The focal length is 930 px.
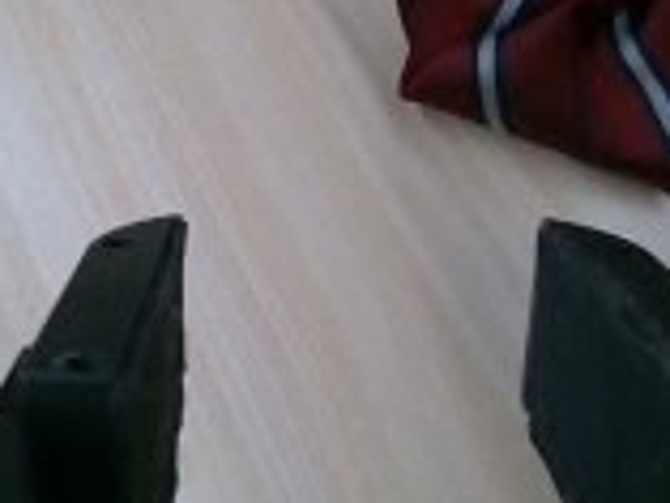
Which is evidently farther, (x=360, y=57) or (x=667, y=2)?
(x=360, y=57)

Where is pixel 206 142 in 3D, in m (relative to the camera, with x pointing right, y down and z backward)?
(-0.031, -0.027, -0.224)

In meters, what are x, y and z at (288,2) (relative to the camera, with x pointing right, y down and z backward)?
(-0.012, -0.062, -0.228)

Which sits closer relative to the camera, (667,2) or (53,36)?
(667,2)

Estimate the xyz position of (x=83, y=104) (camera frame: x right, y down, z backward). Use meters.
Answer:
(-0.063, -0.037, -0.226)

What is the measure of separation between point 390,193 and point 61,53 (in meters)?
0.090

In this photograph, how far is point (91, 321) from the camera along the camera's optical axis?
0.262ft

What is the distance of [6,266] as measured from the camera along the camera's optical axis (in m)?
0.221

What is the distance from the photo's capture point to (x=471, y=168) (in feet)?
0.723

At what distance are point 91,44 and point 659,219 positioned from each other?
0.143m

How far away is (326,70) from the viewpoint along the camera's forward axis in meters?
0.225

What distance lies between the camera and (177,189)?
222 mm

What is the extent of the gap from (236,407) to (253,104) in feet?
0.238

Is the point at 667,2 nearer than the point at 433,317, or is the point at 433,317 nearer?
the point at 667,2

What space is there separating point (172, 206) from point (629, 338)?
15.5 centimetres

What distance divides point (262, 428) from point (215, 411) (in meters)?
0.012

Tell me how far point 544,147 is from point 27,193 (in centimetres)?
12.3

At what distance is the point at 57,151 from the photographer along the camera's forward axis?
22.5 centimetres

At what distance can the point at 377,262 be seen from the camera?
21.8 cm

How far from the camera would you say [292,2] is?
0.228 meters

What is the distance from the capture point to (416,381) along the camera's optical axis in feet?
0.699
